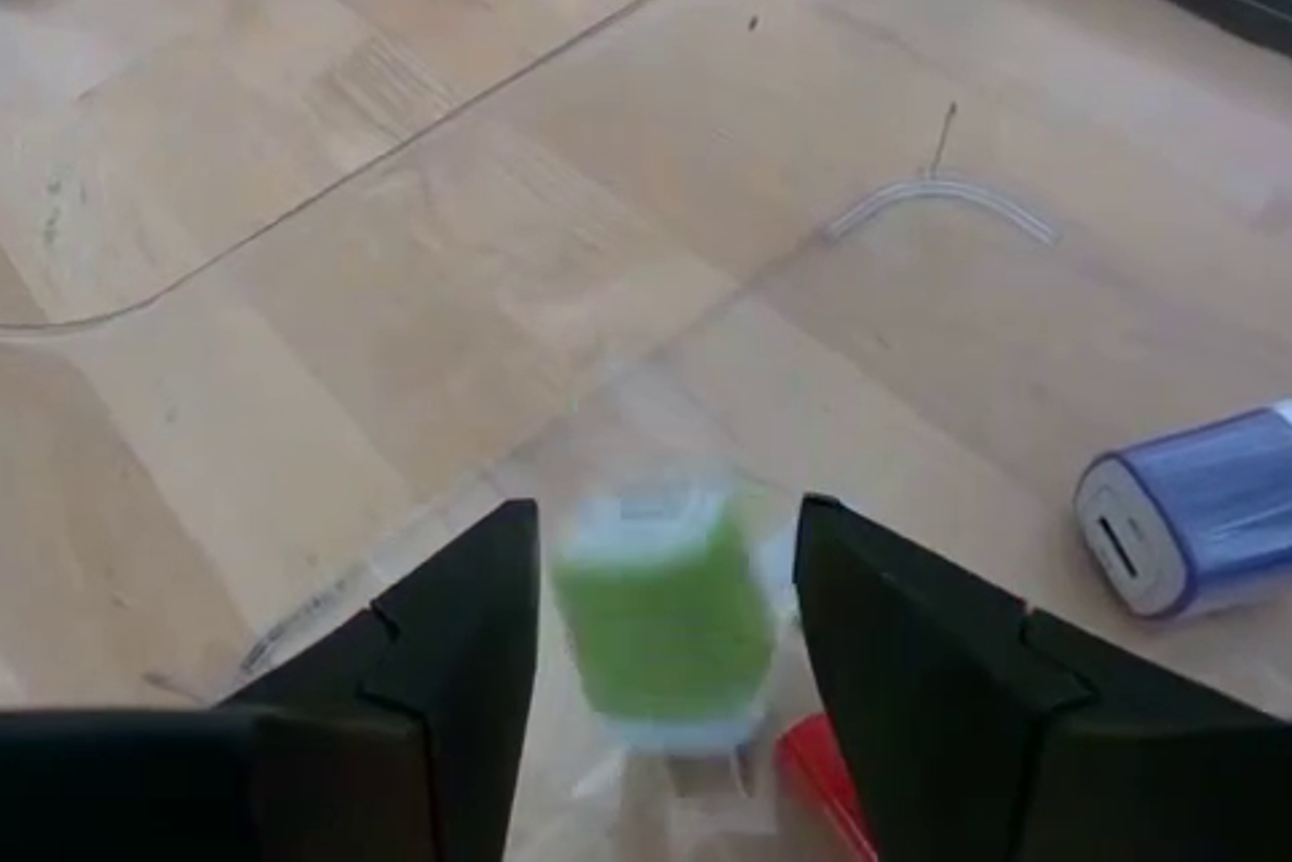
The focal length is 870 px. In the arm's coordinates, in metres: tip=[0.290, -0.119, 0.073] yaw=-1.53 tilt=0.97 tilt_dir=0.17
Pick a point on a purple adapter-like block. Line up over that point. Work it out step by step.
Purple adapter-like block: at (1237, 512)
Going straight down, the gripper lands at: (708, 687)
Error right in the picture ≈ 0.093 m
Error up in the picture ≈ 0.016 m
Picture right, in the arm's axes = (cos(yaw), sin(yaw)) = (cos(-1.53), sin(-1.53)) = (0.041, -0.999)
Picture up, in the arm's axes = (-sin(yaw), cos(yaw)) = (0.999, 0.041)
Move = error right × picture right + error up × picture up = 0.093 × (0.041, -0.999) + 0.016 × (0.999, 0.041) = (0.020, -0.092) m
Target = tip + move = (0.290, -0.119) + (0.020, -0.092) = (0.310, -0.211) m
Length of the move = √(0.020² + (-0.092)²) = 0.094 m
Lined up to begin with (within 0.02 m)? 0.094 ≥ 0.02, so no
